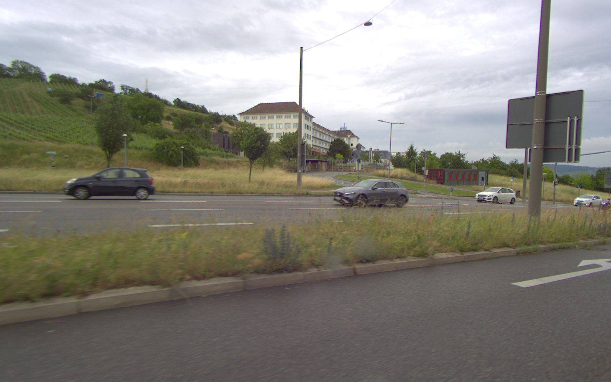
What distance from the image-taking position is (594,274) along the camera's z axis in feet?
20.7

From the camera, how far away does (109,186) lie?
15.9 m

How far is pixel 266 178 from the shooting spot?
36616mm

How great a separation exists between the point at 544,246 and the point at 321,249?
669cm

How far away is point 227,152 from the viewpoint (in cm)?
7953

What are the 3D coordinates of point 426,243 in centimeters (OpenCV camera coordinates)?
(261, 108, 744)

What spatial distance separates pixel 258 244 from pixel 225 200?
11.2 metres

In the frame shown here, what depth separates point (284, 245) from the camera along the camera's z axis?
5.59 meters

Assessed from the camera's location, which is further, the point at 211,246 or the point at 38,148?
the point at 38,148

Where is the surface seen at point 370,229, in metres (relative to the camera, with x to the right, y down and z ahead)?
(1.46, 0.83, 7.75)

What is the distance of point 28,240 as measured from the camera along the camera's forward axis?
17.7ft

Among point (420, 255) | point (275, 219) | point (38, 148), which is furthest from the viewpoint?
point (38, 148)

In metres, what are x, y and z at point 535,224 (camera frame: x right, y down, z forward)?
(6.42, 0.88, 9.64)

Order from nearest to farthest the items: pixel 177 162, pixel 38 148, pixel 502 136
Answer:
pixel 502 136 → pixel 38 148 → pixel 177 162

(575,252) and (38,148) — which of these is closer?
(575,252)

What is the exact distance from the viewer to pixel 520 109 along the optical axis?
1279cm

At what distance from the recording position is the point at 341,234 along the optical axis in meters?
6.99

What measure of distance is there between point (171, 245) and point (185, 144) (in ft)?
182

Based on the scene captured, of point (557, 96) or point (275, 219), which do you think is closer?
point (275, 219)

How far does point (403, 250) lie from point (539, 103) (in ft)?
28.9

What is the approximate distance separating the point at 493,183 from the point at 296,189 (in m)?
51.6

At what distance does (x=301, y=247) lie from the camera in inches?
232

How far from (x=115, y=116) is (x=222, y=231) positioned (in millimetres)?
27008
